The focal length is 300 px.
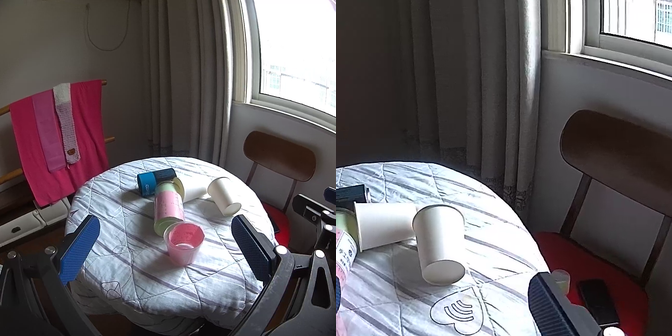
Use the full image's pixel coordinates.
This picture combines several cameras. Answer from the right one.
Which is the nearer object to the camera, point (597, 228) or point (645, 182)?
point (645, 182)

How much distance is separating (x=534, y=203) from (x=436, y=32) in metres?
0.776

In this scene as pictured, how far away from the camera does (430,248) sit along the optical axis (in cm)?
33.5

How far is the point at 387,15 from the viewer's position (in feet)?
4.630

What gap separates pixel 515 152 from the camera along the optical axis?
101.5 centimetres

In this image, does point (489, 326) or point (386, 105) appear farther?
point (386, 105)

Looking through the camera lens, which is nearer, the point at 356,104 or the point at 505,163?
the point at 505,163

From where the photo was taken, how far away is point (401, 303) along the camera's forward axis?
0.311 m

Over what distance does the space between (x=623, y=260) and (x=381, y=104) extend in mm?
1416

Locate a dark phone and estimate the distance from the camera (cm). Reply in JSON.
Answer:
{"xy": [596, 301], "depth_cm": 65.8}

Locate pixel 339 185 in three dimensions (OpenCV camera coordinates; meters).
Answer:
(-0.332, 0.030, 0.543)

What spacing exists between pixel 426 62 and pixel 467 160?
0.469 meters

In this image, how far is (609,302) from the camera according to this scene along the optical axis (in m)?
0.656

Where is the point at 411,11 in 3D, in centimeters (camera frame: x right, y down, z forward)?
(-35.1, -67.7, 111.0)

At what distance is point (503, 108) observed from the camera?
39.03 inches

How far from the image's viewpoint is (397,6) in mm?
1286

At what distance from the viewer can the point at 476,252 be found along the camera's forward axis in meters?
0.405

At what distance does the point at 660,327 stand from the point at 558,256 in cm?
43.6
